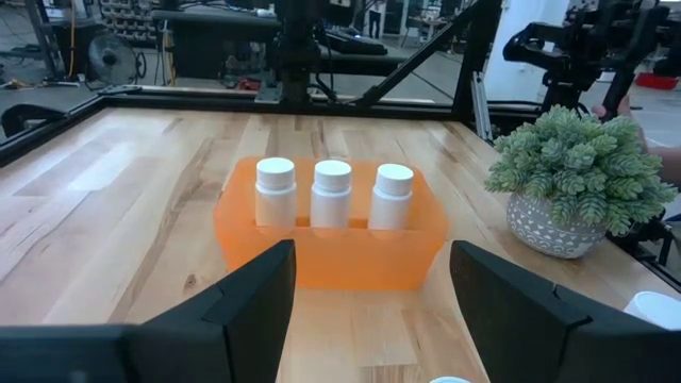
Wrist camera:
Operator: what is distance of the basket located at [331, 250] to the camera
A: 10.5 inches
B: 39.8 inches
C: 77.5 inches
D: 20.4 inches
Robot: A: 10.5 inches
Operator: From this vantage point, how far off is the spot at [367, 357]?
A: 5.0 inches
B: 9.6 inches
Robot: B: 9.6 inches
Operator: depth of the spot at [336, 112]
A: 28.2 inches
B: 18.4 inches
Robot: A: 28.2 inches
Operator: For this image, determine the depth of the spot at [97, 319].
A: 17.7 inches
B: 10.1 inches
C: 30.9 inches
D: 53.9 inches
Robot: B: 10.1 inches
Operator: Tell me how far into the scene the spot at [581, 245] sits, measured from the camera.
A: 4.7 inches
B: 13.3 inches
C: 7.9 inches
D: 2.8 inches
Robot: B: 13.3 inches
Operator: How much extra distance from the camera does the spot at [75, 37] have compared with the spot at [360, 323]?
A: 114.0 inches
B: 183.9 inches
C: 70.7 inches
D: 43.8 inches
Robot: A: 114.0 inches
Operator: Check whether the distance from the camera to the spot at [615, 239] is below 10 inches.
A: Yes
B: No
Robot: B: No
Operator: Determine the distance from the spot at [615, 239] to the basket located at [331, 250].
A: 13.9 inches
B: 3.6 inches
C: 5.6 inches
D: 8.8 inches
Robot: A: 13.9 inches
